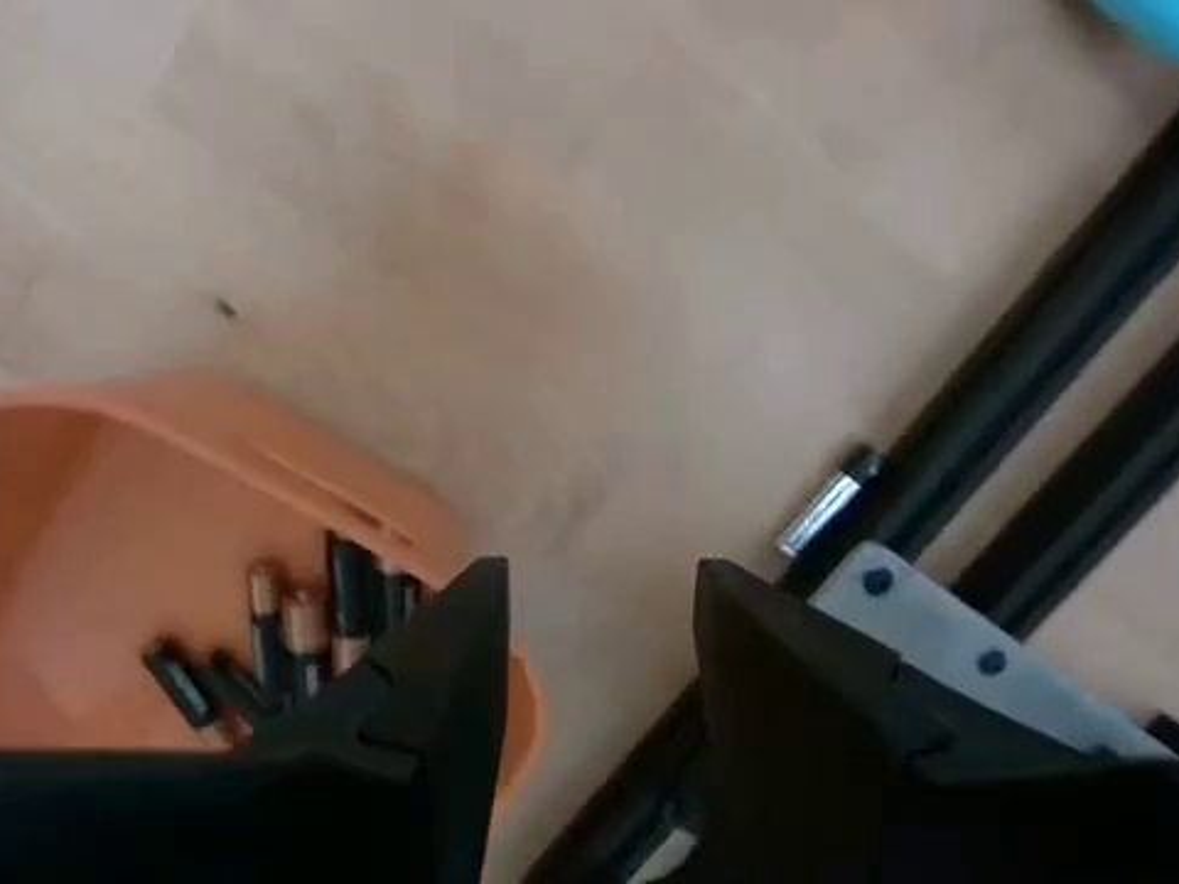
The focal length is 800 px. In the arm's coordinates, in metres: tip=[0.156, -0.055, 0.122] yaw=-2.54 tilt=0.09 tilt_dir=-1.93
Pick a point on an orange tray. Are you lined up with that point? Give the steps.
Orange tray: pixel (160, 480)
Where the gripper would land: (535, 375)
Offset right in the picture: about -0.111 m
Offset up in the picture: about -0.029 m
Picture right, in the arm's axes = (cos(yaw), sin(yaw)) = (cos(-2.54), sin(-2.54)) = (-0.824, -0.566)
Picture up, in the arm's axes = (-sin(yaw), cos(yaw)) = (0.566, -0.824)
Move = offset right * picture right + offset up * picture up = -0.111 * (-0.824, -0.566) + (-0.029) * (0.566, -0.824) = (0.075, 0.087) m
Goal = tip + move = (0.156, -0.055) + (0.075, 0.087) = (0.231, 0.032) m
Length of the move = sqrt(0.075^2 + 0.087^2) = 0.115 m
Lined up (within 0.02 m)? 0.115 >= 0.02, so no
